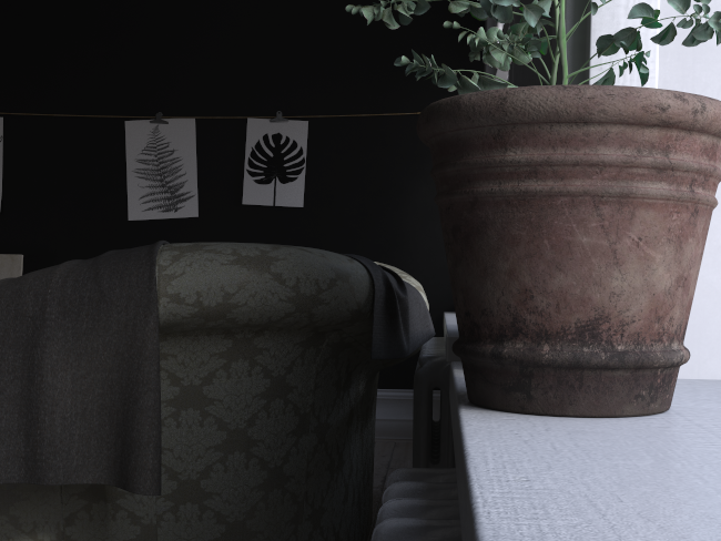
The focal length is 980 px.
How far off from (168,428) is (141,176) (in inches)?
174

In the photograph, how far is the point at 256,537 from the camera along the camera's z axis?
2540mm

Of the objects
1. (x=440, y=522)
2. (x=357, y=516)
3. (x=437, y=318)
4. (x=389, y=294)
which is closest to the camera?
(x=440, y=522)

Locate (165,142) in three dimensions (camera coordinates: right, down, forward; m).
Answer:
(-1.28, -0.84, 6.63)

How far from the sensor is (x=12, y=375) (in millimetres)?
2228

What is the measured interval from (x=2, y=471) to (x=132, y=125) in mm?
4719

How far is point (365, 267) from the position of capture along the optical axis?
2609mm

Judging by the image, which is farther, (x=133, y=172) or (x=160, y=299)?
(x=133, y=172)

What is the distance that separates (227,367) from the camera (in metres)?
2.47

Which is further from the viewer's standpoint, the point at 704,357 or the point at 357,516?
the point at 357,516

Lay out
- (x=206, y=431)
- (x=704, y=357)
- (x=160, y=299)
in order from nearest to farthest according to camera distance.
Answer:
(x=704, y=357)
(x=160, y=299)
(x=206, y=431)

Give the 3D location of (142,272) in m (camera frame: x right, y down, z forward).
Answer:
(-0.49, 0.00, 2.25)

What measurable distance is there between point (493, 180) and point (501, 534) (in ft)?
1.79

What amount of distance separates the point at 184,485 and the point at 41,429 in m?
0.41

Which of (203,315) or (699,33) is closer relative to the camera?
(699,33)

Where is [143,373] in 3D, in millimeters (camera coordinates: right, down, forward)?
(-480, 229, 2220)

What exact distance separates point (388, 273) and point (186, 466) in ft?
2.50

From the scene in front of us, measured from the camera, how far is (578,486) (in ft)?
2.25

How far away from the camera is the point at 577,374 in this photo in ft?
3.36

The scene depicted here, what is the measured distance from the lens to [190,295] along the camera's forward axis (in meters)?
2.26

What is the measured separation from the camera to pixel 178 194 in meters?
6.62

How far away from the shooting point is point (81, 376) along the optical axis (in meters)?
2.25

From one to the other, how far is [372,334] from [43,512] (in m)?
0.92
